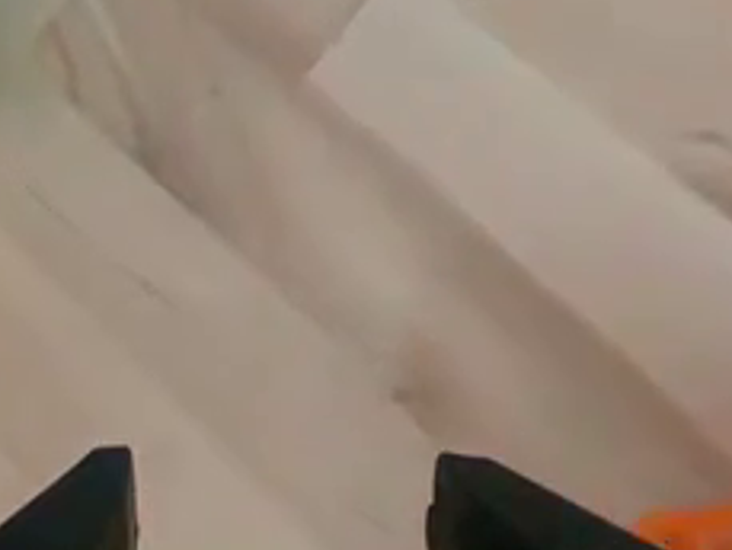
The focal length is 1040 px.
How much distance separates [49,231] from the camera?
315 mm

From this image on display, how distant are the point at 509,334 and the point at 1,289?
0.157 metres

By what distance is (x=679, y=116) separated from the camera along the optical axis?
0.922ft

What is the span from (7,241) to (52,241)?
1.6 centimetres

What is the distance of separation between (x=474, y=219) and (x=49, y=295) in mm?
131

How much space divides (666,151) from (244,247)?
4.55 inches

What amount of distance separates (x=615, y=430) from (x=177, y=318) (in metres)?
0.126

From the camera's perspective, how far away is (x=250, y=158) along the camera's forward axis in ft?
0.994

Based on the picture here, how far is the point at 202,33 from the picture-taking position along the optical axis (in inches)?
12.11

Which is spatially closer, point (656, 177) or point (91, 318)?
point (656, 177)

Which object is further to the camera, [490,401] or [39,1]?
[39,1]

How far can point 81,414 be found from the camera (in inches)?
12.21

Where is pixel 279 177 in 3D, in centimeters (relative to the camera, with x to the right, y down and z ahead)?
(-2.6, -2.8, 30.1)

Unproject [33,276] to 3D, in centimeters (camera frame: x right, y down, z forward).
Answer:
(-10.5, 0.0, 31.6)

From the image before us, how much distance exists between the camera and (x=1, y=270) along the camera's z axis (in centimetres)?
31.8

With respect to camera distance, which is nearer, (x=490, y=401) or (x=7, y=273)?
(x=490, y=401)

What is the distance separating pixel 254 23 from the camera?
0.305m

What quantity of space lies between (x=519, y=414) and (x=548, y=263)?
41mm

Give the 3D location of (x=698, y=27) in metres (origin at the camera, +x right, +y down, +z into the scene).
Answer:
(0.082, -0.063, 0.281)

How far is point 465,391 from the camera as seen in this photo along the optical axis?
11.35 inches

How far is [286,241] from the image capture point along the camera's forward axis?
0.300 metres
